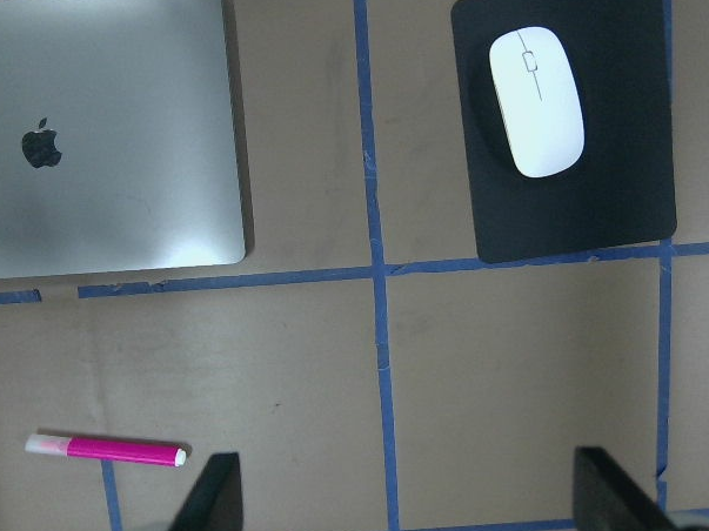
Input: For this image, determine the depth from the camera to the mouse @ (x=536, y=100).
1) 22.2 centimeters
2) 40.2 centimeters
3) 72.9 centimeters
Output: 2)
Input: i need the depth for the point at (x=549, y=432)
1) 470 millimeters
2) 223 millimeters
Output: 1)
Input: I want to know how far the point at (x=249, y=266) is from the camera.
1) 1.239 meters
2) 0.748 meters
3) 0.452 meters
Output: 3)
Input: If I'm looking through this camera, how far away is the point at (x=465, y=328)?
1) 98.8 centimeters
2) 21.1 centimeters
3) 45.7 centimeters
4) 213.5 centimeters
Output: 3)
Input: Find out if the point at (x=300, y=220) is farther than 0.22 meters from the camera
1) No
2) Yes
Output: 2)
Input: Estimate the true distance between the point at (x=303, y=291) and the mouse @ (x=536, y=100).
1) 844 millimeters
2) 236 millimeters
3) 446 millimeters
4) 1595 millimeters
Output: 2)
